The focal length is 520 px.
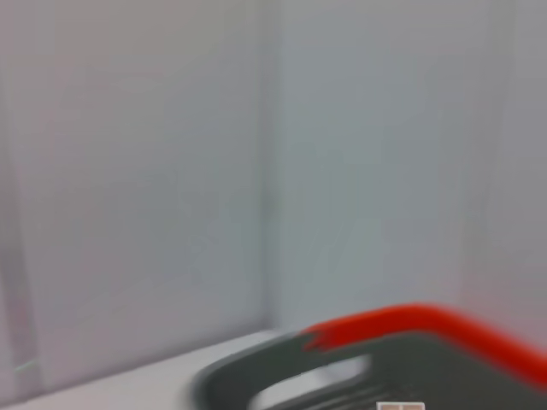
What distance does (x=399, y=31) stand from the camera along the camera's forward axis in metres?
0.53

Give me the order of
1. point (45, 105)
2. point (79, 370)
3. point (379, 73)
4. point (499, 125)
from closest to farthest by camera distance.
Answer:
point (499, 125), point (379, 73), point (45, 105), point (79, 370)

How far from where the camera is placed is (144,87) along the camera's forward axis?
70.3 cm

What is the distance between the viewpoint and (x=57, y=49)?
0.65 m

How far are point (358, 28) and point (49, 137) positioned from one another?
0.41m

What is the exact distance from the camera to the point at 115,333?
30.33 inches

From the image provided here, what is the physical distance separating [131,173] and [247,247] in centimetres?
21.8

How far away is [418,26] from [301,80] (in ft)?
0.72

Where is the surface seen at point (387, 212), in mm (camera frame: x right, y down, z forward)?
(121, 6, 574)

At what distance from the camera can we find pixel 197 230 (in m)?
0.79

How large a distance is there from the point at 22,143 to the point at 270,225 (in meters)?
0.37

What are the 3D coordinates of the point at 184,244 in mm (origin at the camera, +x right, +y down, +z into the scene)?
(-143, 57, 782)

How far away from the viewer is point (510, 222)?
43.9 cm

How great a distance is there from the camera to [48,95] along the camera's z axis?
0.66 m

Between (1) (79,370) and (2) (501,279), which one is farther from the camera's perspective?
(1) (79,370)

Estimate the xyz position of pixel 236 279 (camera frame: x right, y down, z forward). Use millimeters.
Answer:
(-69, 117, 833)

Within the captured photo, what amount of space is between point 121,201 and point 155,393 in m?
0.27

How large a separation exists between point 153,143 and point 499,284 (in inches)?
19.03

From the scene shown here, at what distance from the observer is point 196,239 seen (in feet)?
2.59

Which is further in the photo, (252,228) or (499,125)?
(252,228)

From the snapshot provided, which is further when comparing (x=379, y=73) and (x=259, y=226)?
(x=259, y=226)

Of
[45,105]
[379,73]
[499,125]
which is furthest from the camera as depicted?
[45,105]

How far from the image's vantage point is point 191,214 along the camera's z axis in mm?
775
